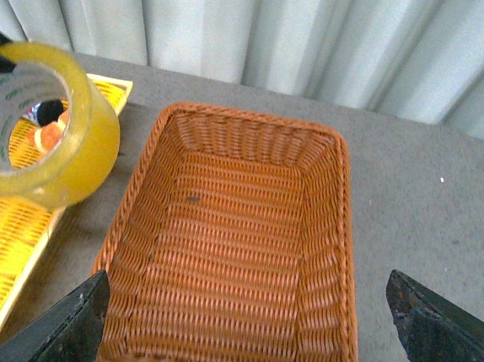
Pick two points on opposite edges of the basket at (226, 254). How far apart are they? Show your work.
Physical size ~ 24.5 cm
Edge pixels: (101, 250), (350, 254)
Apparent size = sqrt((350 - 101)**2 + (254 - 250)**2) = 249 px
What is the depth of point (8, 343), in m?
0.072
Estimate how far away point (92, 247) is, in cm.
39.0
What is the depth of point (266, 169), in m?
0.464
